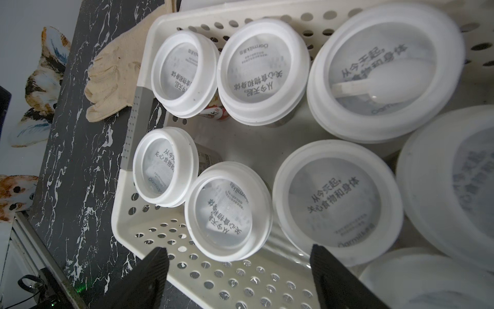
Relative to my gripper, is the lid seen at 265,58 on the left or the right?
right
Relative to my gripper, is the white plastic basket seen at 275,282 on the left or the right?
right
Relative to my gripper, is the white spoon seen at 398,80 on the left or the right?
right
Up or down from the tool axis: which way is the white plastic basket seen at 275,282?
down
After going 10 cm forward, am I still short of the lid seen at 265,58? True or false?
false
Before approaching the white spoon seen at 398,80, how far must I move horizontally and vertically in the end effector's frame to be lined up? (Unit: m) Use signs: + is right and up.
[0.088, 0.080]
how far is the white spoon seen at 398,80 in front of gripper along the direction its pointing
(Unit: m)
0.042
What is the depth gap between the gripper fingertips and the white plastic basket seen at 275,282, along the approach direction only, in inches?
1.4
